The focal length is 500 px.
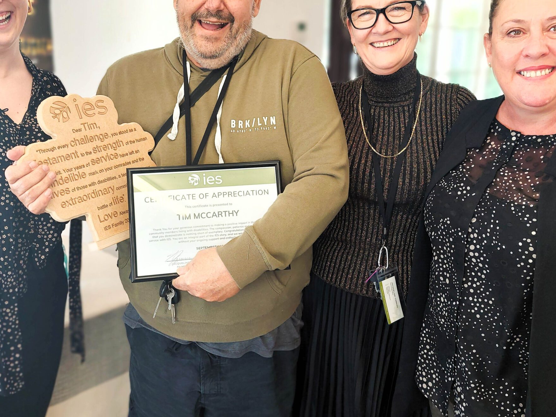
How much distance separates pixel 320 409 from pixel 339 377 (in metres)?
0.15

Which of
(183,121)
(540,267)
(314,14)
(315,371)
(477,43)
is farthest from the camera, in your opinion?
(477,43)

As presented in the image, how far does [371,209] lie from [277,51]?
0.53 meters

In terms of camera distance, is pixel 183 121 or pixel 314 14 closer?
pixel 183 121

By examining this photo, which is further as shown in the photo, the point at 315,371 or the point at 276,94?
the point at 315,371

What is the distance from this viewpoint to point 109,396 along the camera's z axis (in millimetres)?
1913

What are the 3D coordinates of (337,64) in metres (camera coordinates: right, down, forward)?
(0.44, -1.07, 3.68)

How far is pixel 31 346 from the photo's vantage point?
1328 mm

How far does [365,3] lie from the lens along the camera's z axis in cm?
139

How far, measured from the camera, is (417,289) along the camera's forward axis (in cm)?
139

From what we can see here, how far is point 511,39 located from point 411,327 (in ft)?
2.55

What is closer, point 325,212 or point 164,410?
point 325,212

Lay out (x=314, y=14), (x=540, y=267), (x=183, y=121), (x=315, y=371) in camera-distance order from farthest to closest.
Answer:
1. (x=314, y=14)
2. (x=315, y=371)
3. (x=183, y=121)
4. (x=540, y=267)

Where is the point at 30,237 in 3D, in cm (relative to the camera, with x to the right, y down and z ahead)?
(-62, 7, 122)

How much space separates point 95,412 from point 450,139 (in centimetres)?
157

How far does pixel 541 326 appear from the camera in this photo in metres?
1.10

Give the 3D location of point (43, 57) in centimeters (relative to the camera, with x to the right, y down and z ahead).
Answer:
(-98, -63, 200)

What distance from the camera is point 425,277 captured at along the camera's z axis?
54.7 inches

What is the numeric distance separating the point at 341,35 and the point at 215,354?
2846 mm

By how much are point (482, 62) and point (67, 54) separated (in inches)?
197

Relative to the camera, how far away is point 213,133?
4.18 ft

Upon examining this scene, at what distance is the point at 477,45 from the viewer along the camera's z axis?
5.63 meters

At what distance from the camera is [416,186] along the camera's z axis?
55.9 inches
